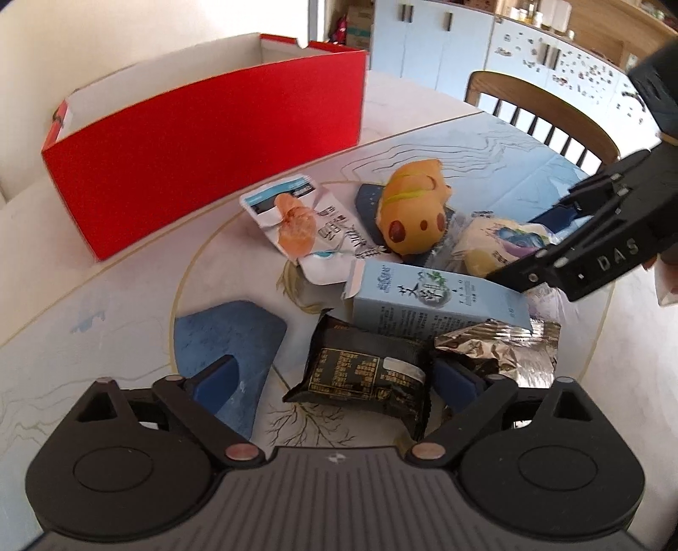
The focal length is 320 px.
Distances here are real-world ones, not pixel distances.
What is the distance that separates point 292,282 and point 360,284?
5.7 cm

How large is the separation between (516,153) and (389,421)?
1.276 feet

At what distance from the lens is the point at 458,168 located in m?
0.308

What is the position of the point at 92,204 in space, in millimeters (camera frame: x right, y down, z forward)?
(-175, -55, 173)

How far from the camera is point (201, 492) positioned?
0.044 meters

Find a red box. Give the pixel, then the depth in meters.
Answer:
[203, 144], 0.208 meters

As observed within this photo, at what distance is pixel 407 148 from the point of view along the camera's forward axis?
32.7cm

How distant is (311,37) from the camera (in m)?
2.385

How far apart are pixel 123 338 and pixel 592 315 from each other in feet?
1.141

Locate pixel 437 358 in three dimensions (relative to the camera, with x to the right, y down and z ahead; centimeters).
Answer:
(4.5, 3.4, 13.1)

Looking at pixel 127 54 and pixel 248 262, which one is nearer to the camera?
pixel 248 262

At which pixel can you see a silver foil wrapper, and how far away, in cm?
(504,347), 13.2 cm

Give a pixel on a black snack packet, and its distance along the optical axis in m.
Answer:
(359, 373), 0.133 m

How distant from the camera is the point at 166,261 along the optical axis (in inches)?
8.36

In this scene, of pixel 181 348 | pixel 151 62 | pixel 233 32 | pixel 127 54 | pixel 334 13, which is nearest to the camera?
pixel 181 348

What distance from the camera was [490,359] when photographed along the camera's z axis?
12.6 cm

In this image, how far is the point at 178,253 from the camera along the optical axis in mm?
217

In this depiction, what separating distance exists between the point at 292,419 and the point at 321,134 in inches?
9.77

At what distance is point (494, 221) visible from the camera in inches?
7.56

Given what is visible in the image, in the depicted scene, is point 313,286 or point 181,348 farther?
point 313,286

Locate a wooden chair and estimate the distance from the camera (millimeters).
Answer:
(547, 110), 594 millimeters
